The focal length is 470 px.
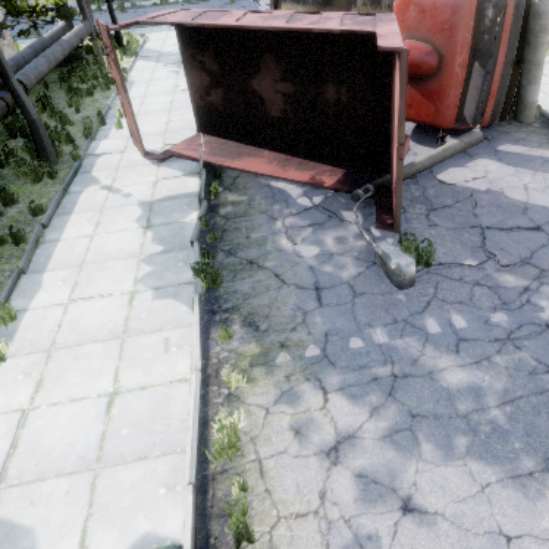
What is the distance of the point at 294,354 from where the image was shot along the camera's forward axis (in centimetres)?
631

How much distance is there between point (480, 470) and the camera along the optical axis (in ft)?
15.6

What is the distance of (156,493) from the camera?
200 inches

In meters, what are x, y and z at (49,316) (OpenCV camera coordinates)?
(-3.41, 0.62, 7.57)

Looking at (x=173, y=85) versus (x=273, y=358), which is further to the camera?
(x=173, y=85)

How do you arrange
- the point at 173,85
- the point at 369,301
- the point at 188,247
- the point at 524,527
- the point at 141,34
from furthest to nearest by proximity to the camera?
the point at 141,34, the point at 173,85, the point at 188,247, the point at 369,301, the point at 524,527

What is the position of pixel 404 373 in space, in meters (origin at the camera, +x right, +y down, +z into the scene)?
(1.64, 1.23, 5.82)

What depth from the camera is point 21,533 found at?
196 inches

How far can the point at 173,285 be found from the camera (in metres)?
7.80

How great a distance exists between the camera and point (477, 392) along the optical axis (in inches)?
215

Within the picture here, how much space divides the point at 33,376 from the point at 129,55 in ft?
61.4

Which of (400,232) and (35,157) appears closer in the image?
(400,232)

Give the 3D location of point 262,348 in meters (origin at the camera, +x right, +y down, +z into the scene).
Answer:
(-0.14, 0.99, 6.47)

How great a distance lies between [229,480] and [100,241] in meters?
5.64

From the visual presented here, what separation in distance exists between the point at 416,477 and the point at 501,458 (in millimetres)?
928

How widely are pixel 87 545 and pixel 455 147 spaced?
9583mm

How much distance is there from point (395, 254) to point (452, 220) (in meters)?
2.00

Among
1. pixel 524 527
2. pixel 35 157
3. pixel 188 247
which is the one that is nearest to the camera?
pixel 524 527

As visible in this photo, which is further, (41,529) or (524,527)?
(41,529)

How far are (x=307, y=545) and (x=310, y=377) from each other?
1.93m

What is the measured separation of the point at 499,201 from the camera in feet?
28.0

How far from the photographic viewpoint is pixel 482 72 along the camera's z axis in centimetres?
1022

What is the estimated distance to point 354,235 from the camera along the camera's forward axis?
8.31m
